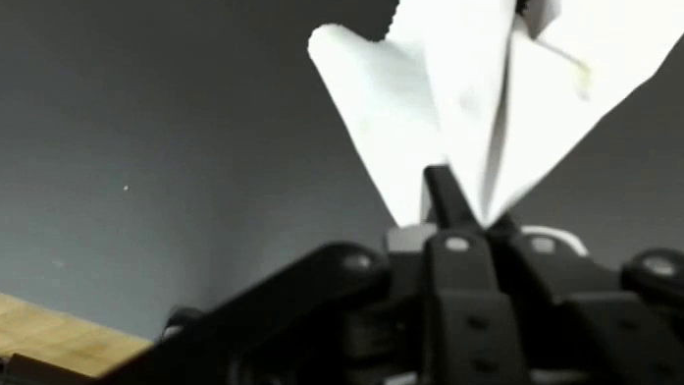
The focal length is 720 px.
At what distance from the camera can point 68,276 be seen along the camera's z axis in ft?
1.439

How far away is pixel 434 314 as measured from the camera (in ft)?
0.333

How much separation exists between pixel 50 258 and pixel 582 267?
1.229ft

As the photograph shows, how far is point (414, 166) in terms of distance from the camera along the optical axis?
17.0 centimetres

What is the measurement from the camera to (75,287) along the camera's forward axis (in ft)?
1.458

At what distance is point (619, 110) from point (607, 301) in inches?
8.17

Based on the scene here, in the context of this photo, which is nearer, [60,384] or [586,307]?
[586,307]

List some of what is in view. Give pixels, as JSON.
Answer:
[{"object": "towel", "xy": [474, 1]}]

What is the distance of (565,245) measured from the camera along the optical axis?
131mm

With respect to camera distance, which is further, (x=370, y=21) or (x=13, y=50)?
(x=13, y=50)

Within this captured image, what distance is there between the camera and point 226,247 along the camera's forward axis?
1.293ft

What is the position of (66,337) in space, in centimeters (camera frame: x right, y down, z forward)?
(-72.1, 37.6, 190.8)

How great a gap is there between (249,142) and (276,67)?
0.047 metres

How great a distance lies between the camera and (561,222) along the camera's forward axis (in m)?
0.338

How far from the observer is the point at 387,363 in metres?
0.127

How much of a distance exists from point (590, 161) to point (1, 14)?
27.1cm

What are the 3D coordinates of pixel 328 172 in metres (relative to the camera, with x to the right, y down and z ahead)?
(-0.007, -0.010, 0.346)

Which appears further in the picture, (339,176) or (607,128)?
(339,176)
